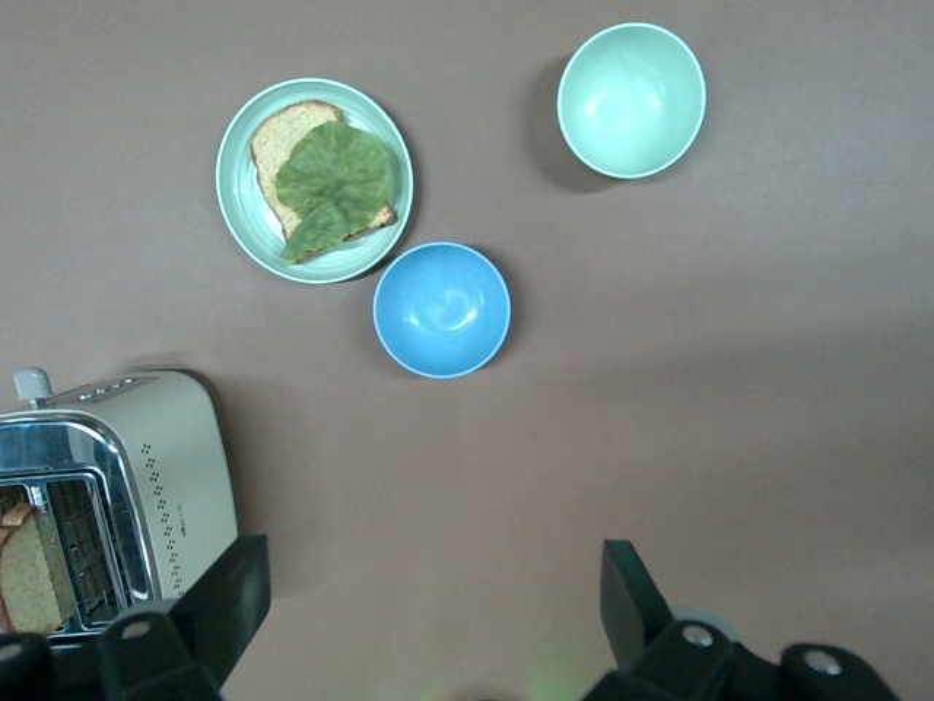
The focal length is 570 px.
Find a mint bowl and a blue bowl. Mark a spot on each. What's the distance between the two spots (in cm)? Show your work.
Mint bowl: at (631, 100), depth ≈ 55.4 cm
Blue bowl: at (441, 308), depth ≈ 60.0 cm
Difference across the image ≈ 27.7 cm
Depth difference = 60.0 - 55.4 = 4.6 cm
Distance = √(difference across the image² + depth difference²) = √(27.7² + 4.6²) = 28.1 cm
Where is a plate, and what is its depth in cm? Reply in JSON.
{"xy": [237, 146], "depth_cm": 56.8}
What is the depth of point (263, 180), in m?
0.567
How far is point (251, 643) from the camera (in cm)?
69.3
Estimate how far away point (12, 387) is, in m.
0.638
